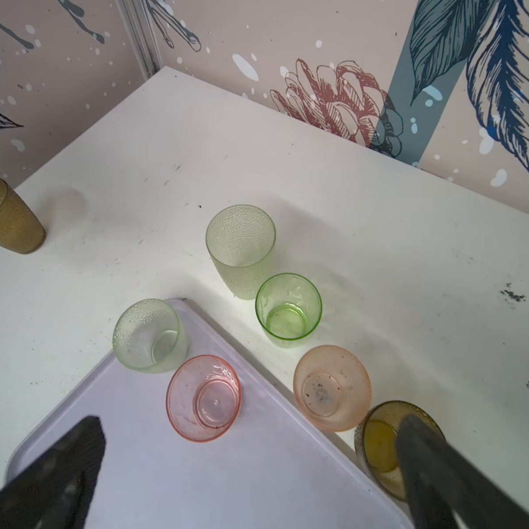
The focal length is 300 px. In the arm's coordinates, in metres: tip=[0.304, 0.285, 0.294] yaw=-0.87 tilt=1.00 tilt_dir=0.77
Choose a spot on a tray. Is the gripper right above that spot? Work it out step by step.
Tray: pixel (267, 476)
Where the gripper would land: (272, 442)
Error right in the picture ≈ -0.006 m
Error up in the picture ≈ -0.030 m
Picture right, in the arm's axes = (cos(yaw), sin(yaw)) = (cos(-0.87), sin(-0.87)) = (0.645, -0.764)
Picture up, in the arm's axes = (-sin(yaw), cos(yaw)) = (0.764, 0.645)
Move = error right × picture right + error up × picture up = -0.006 × (0.645, -0.764) + (-0.030) × (0.764, 0.645) = (-0.027, -0.015) m
Goal = tip + move = (0.304, 0.285) + (-0.027, -0.015) = (0.277, 0.270) m
Distance to move = √((-0.027)² + (-0.015)²) = 0.031 m
Lined up (within 0.02 m)? 0.031 ≥ 0.02, so no
